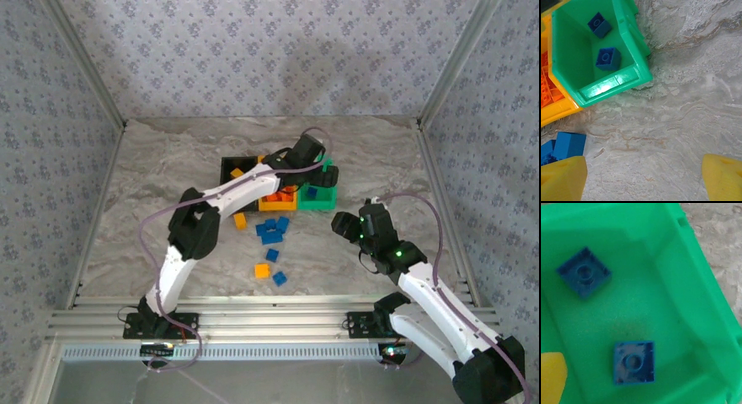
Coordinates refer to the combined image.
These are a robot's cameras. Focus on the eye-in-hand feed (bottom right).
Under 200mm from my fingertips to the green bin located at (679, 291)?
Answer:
Yes.
